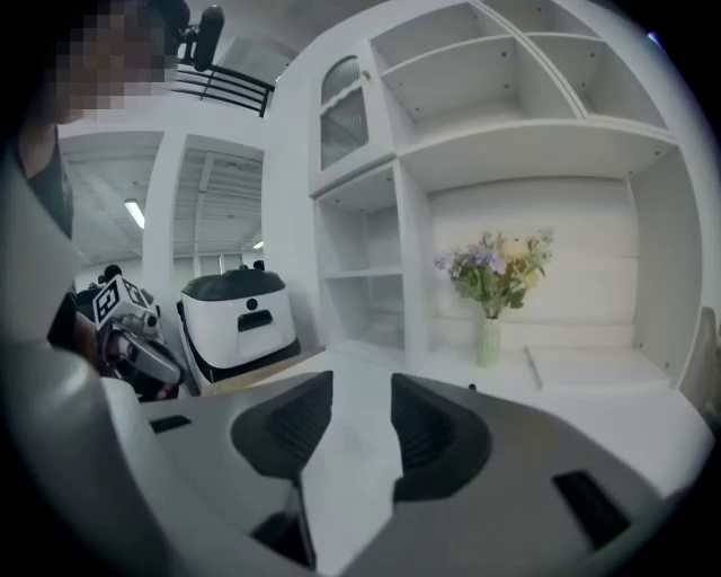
Which is farther away in this picture, the surface at <432, 254> or the surface at <398, 330>? The more distant is the surface at <398, 330>.
Would you say the surface at <252, 224> or the surface at <274, 373> is farther from the camera? The surface at <252, 224> sits farther back.
Need depth of the surface at <403, 201> from the camera. 330 mm.
Say which is more distant from the camera: the surface at <382, 153> or the surface at <272, 269>. The surface at <272, 269> is more distant.
